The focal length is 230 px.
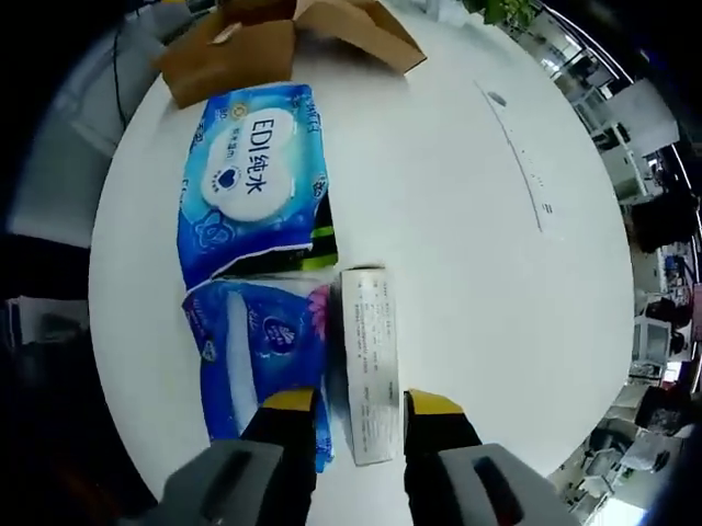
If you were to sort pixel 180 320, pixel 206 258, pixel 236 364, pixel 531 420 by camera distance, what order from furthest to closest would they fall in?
pixel 531 420, pixel 180 320, pixel 206 258, pixel 236 364

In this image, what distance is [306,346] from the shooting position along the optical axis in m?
0.117

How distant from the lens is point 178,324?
5.88 inches

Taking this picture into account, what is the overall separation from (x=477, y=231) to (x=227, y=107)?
268 millimetres

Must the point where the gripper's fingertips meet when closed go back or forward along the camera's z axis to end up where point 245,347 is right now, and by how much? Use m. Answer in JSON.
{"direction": "back", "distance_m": 0.021}

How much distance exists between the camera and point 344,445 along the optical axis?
163 mm

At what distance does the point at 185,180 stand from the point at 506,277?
1.016ft

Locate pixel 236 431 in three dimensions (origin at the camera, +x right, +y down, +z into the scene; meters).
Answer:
(-0.074, 0.090, 0.102)

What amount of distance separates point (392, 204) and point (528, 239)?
17.4cm

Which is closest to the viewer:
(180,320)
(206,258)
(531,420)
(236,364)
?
(236,364)

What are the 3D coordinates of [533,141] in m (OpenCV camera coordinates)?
(0.289, -0.234, 0.253)

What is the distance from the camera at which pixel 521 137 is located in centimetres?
24.6

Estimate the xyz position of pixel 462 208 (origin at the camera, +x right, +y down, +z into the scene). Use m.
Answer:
(0.099, -0.071, 0.204)

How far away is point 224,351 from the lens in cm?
10.6

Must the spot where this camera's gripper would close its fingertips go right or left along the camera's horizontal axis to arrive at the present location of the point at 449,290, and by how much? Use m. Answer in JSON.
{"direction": "right", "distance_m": 0.066}

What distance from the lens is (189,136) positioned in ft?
0.535

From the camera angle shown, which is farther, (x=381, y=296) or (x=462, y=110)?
(x=462, y=110)

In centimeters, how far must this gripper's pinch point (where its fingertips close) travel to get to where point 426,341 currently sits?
7.2

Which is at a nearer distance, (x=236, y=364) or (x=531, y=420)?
(x=236, y=364)

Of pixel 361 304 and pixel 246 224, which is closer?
pixel 361 304

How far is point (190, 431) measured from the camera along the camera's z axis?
13.8 cm

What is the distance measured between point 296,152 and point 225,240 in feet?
0.269

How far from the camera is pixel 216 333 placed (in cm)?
10.8

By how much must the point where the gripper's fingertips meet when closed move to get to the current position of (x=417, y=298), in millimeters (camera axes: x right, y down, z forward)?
(35, -41, 59)

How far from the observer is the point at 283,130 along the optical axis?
0.149m

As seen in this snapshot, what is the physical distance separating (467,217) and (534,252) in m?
0.108

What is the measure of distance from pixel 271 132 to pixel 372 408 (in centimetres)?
20.6
